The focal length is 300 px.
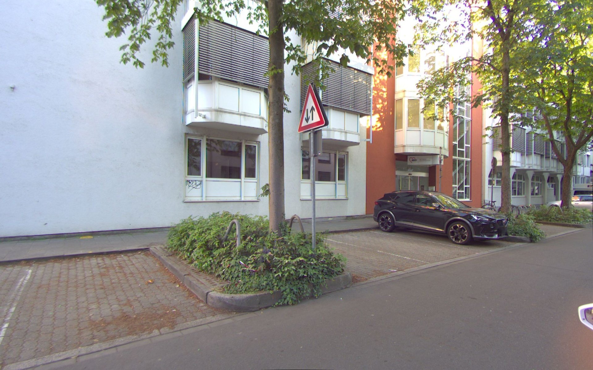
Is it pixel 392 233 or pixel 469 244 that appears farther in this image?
pixel 392 233

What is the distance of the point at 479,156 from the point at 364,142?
13217 millimetres

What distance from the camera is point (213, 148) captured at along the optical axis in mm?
14424

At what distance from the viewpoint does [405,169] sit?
1824cm

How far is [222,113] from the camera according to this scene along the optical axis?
930 cm

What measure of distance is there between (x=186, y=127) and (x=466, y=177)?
66.2 ft

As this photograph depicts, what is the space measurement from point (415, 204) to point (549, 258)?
13.4 ft

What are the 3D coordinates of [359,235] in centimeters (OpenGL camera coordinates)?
(195, -150, -979)

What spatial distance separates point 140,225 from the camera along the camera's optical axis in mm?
9027

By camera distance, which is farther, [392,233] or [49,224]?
[392,233]

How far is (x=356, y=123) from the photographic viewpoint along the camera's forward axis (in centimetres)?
1288

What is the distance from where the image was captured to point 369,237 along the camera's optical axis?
374 inches

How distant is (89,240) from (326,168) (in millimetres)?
11428

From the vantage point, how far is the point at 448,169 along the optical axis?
20371 mm

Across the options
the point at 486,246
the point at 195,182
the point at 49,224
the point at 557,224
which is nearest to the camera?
the point at 49,224

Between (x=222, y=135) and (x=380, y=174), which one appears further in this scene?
(x=380, y=174)

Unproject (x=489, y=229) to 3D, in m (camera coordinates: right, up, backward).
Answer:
(5.52, -1.18, -8.81)

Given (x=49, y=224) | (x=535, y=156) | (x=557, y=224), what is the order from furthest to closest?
1. (x=535, y=156)
2. (x=557, y=224)
3. (x=49, y=224)

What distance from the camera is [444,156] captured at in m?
20.1

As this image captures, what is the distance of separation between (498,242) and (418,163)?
883cm

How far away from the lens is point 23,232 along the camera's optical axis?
7.48 m

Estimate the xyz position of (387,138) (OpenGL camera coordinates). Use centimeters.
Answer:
(477, 251, -1642)

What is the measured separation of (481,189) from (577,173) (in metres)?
28.8
